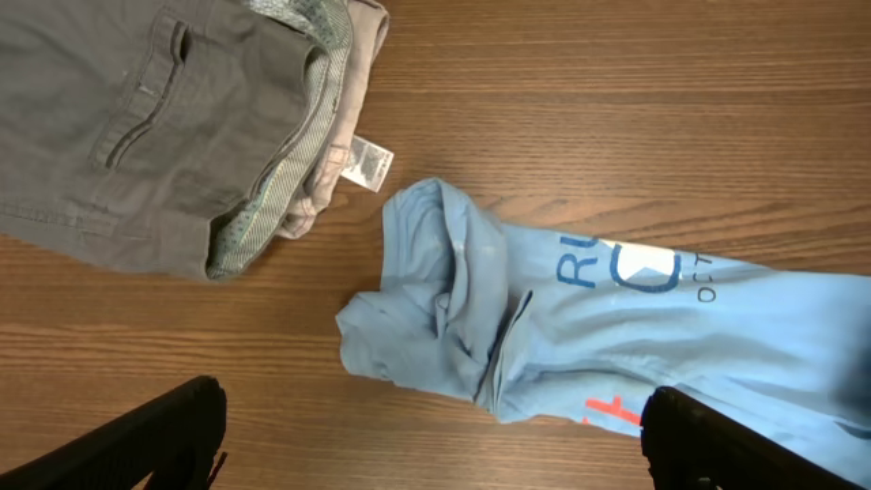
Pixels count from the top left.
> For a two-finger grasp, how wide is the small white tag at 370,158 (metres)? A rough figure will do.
0.03 m.
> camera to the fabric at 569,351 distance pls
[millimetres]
331 mm.
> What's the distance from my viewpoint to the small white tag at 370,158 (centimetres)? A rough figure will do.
38 cm.
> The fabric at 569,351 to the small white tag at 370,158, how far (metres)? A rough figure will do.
0.22 m.
